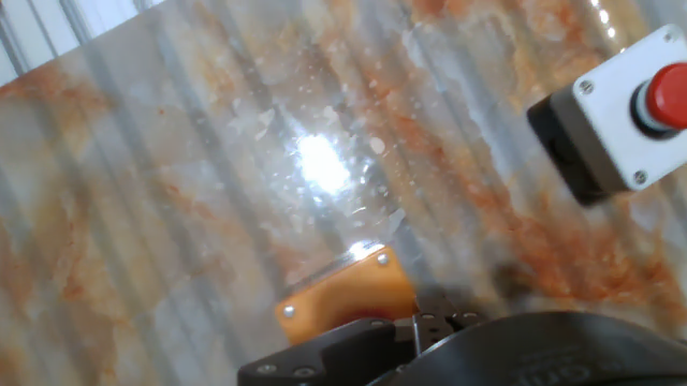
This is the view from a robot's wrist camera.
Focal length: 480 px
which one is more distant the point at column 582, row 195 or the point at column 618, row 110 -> point at column 582, row 195
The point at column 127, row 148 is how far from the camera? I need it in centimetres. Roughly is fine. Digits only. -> 33
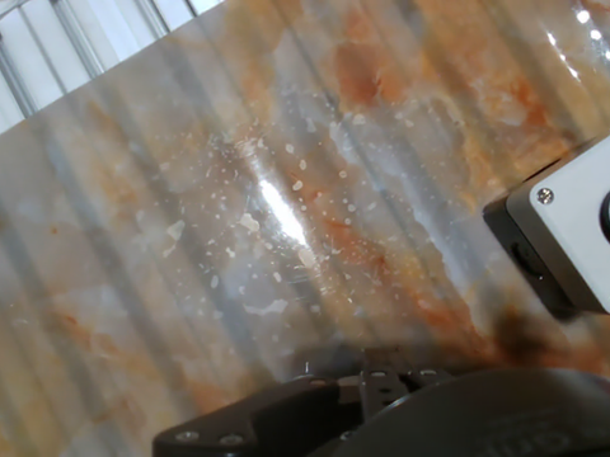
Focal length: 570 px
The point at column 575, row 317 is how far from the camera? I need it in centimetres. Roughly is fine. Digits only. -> 34
